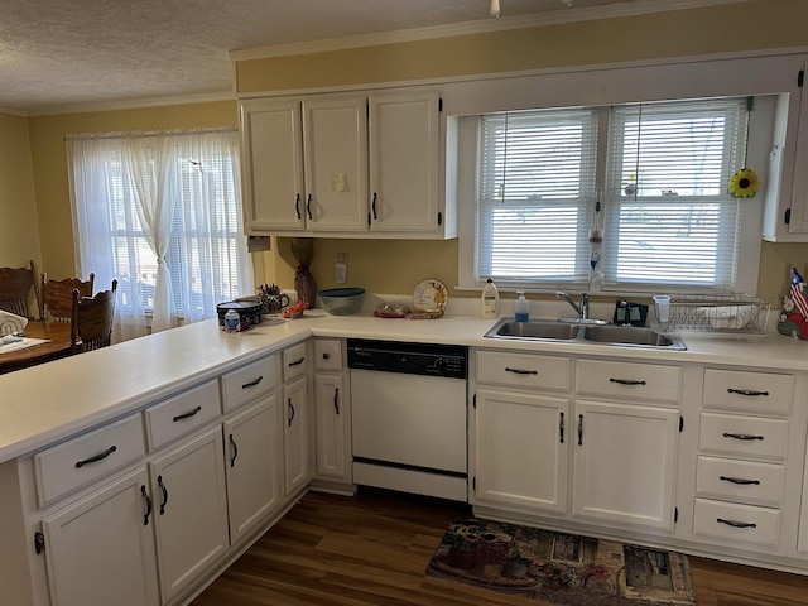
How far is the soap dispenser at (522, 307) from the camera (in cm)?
304.9
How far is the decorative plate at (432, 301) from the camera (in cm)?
326.0
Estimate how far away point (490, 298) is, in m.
3.125
